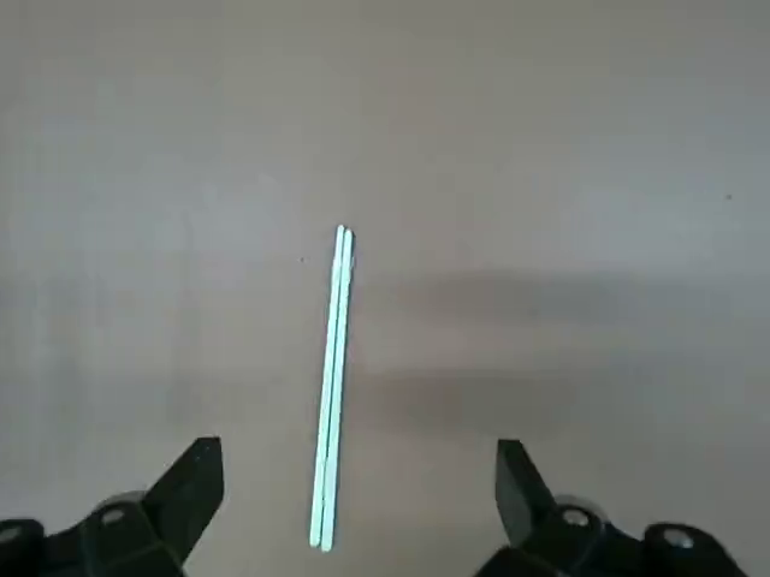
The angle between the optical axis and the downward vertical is 4°.
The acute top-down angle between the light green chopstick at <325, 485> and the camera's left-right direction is 85°.
